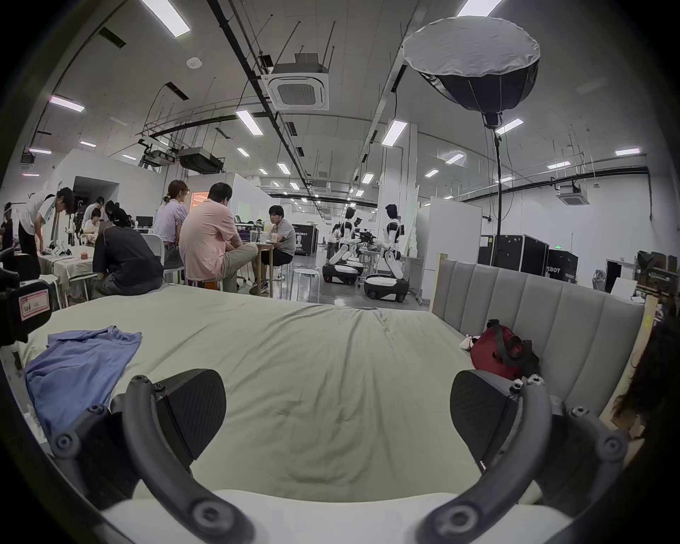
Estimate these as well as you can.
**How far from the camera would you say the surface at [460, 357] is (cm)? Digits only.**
62.9

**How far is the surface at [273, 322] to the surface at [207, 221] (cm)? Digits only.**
112.7

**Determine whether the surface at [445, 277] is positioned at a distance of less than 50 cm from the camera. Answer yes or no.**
no

